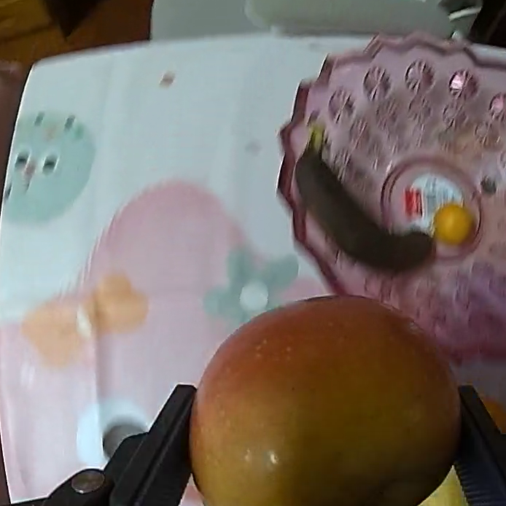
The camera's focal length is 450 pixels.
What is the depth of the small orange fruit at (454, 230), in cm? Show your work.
Real size ≈ 3.6 cm
Opposite edges: (454, 202), (454, 247)
Size in pixels = 247 - 202 = 45 px
Distance = focal length · real size / size in pixels = 450 · 3.6 / 45 = 36.0 cm
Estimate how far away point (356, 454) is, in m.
0.082
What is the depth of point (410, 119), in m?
0.378
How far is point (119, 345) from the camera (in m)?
0.319
